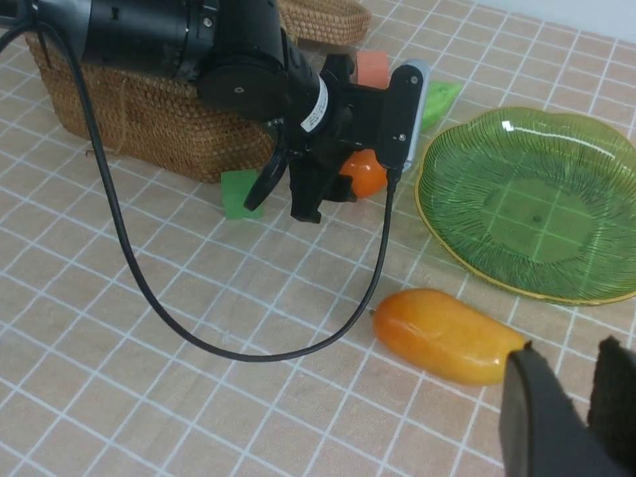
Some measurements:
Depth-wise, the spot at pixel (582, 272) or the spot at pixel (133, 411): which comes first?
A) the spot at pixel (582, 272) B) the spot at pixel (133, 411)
B)
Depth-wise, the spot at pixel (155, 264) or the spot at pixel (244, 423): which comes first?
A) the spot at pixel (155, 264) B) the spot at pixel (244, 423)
B)
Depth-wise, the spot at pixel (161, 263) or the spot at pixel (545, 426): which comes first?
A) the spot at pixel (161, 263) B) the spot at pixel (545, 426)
B)
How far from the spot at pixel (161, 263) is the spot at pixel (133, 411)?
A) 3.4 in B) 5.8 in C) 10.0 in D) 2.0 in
B)
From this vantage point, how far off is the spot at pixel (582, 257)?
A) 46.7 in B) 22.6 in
B)
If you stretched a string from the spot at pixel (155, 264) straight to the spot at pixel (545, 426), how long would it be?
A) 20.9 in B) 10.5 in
A)
